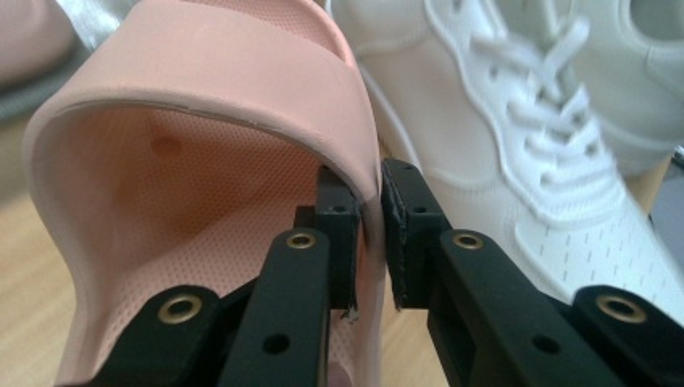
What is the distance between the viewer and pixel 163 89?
7.1 cm

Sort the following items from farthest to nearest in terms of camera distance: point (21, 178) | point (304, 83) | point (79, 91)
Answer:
point (21, 178) > point (304, 83) > point (79, 91)

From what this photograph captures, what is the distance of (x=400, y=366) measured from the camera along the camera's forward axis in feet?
0.529

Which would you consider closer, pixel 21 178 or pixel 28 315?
pixel 28 315

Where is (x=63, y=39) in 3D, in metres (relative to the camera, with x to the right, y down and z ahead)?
(-0.154, -0.086, 0.192)

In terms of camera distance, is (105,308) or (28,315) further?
(28,315)

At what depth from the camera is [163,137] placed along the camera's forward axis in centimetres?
13.1

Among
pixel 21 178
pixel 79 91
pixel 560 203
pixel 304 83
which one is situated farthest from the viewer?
pixel 21 178

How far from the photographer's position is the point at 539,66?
0.140 meters

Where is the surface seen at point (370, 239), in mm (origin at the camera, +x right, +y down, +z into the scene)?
(8, 13, 99)

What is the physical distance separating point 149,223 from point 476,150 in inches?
5.15

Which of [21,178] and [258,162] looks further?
[21,178]

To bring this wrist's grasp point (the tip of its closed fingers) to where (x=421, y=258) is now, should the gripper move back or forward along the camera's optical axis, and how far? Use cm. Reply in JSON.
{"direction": "back", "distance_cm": 2.7}

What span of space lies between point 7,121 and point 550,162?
0.859 ft

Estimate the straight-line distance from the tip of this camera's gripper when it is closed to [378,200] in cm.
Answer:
1.4

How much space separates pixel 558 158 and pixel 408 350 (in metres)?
0.108

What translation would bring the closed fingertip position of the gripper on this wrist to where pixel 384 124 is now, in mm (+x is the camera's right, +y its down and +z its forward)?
(21, -36, 101)

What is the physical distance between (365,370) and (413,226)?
0.065 meters

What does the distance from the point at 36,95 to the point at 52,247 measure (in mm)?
88

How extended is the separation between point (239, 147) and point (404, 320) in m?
0.112

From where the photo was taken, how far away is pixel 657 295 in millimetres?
138

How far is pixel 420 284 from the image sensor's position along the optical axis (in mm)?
82

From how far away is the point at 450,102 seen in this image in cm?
15.3

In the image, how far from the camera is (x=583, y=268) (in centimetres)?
13.5

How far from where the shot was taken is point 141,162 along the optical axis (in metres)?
0.122

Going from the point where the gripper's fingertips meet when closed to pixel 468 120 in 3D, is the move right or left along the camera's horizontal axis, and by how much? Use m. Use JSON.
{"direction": "right", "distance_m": 0.049}

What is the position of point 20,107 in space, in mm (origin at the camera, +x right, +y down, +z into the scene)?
(-167, -45, 181)
